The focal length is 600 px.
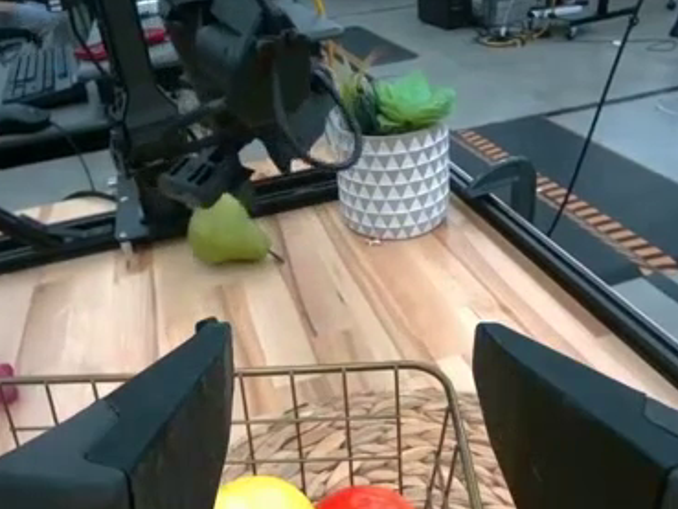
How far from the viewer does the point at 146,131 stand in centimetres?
64.5

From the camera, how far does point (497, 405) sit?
0.10m

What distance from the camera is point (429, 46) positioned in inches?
169.76

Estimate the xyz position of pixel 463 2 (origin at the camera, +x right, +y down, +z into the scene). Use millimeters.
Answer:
(959, -1941, 4600)

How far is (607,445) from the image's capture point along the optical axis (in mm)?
70

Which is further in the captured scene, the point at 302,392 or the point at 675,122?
the point at 675,122

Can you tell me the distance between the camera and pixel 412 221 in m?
0.67

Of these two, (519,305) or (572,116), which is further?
(572,116)

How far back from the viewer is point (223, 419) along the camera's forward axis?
9.3 cm

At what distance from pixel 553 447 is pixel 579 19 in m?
4.79

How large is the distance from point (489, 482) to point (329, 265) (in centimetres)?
30.9

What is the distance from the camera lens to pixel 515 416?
9.1cm

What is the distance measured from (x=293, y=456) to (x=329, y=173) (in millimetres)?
466

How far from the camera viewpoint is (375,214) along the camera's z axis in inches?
26.21

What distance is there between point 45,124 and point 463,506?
0.87 metres

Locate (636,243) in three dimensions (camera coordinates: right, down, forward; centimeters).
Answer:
(98.5, -3.7, 202.2)

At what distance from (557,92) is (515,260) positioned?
9.829 feet

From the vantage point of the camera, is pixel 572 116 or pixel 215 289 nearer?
pixel 215 289

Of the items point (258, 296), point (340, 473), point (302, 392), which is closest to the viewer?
point (340, 473)

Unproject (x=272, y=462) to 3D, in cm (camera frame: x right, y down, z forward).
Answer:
(-4.4, 13.8, 39.6)

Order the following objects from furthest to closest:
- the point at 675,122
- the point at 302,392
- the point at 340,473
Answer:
the point at 675,122 → the point at 302,392 → the point at 340,473

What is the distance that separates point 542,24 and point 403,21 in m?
1.19

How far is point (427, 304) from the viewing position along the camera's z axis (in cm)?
57.7
